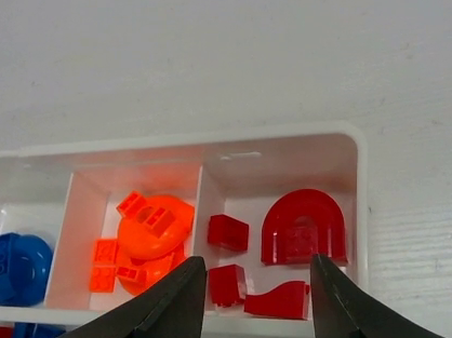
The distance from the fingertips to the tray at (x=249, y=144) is 8 centimetres.
